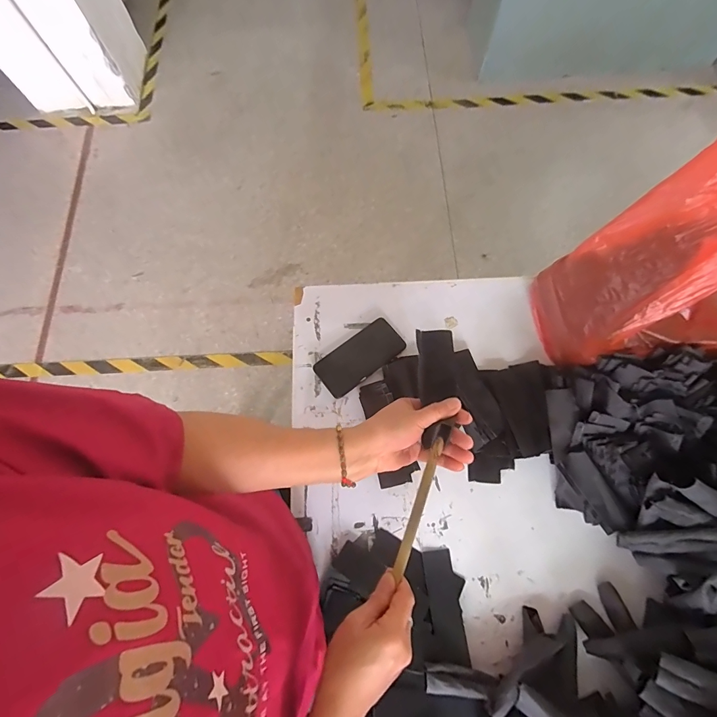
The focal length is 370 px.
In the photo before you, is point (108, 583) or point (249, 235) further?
point (249, 235)

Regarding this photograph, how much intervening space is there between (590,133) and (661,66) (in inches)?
20.76

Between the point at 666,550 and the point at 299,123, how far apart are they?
2.24 meters

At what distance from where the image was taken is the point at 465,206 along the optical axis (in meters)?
1.74

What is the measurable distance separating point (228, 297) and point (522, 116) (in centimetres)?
181.5

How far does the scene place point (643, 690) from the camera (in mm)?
450

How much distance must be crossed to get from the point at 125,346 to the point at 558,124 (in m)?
2.43

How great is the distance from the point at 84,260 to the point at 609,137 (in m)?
2.70

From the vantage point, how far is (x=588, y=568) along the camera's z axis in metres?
0.58

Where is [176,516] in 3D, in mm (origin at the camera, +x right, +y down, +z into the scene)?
(-142, 123, 287)

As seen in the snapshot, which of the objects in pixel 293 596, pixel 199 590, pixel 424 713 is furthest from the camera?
pixel 424 713

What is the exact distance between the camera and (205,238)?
170.6 centimetres

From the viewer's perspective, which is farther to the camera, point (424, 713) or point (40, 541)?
point (424, 713)

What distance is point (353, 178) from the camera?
5.919 ft

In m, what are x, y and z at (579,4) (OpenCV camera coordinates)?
(1.048, -1.682, 1.746)

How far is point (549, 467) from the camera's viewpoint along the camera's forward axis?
0.62 metres

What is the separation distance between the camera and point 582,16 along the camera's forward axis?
1.78 m

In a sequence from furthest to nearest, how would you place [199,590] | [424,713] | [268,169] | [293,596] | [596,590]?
1. [268,169]
2. [596,590]
3. [424,713]
4. [293,596]
5. [199,590]

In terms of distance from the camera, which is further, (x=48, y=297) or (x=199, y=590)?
(x=48, y=297)

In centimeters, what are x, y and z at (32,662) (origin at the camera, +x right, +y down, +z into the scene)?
(-15.0, 13.9, 17.0)

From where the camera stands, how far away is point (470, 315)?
0.71 m

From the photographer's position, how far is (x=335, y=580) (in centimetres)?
56.6

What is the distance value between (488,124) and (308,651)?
2281 millimetres
